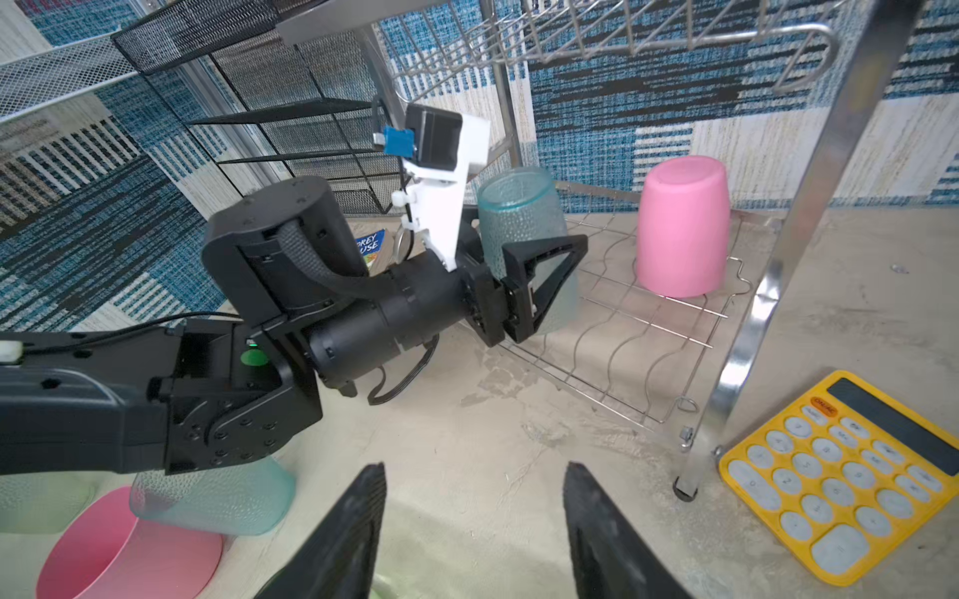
For the fingers to point straight at the upturned opaque pink tumbler at pixel (682,228), how much horizontal and vertical travel is needed? (Unit: m) Just the number. Positive means right and down. [+0.180, -0.006]
How far forward until the jaws are level with the upturned opaque pink tumbler at pixel (682,228)? (Unit: m) Just the number. 0.216
Relative to my fingertips, how far to the side is the yellow calculator at pixel (840,477)? (Unit: m) Just the number. Positive means right. +0.266
